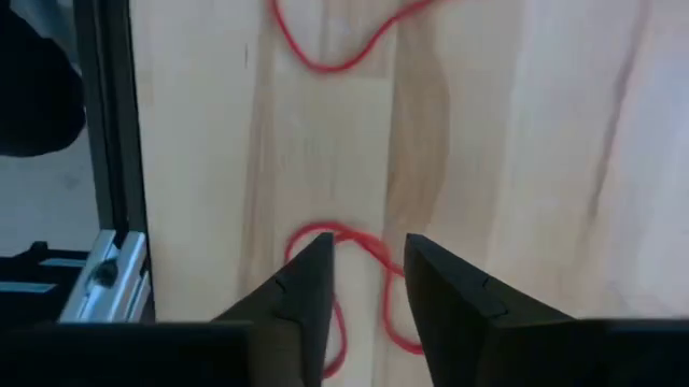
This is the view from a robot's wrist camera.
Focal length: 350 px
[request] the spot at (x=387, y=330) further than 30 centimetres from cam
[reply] no
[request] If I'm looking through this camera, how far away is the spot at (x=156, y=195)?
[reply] 14.1 centimetres
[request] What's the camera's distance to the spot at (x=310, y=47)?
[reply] 12.6 centimetres
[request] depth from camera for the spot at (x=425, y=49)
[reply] 12.4 centimetres
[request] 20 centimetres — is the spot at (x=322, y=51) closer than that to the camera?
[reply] yes
